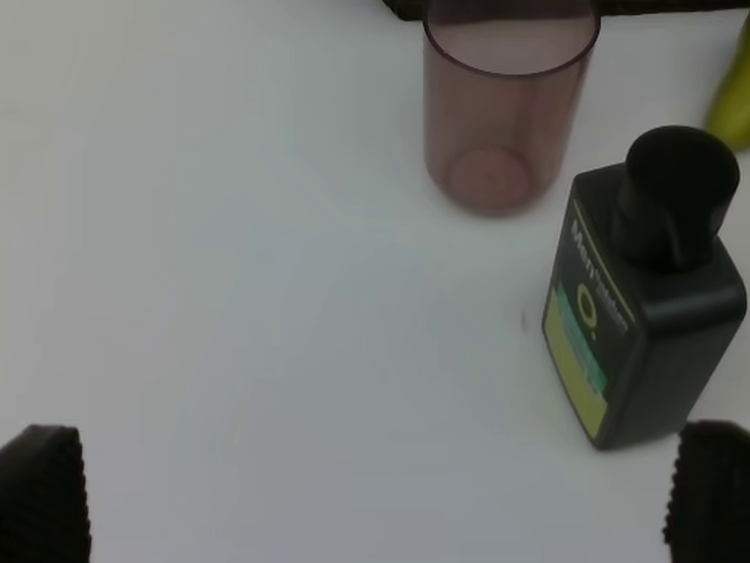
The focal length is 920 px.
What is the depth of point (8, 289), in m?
0.39
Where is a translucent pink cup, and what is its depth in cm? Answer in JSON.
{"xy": [510, 87], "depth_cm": 33.7}
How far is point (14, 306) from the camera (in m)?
0.39
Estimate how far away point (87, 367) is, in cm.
37.1
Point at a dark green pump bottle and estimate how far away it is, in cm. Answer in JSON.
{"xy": [644, 292], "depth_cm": 27.0}
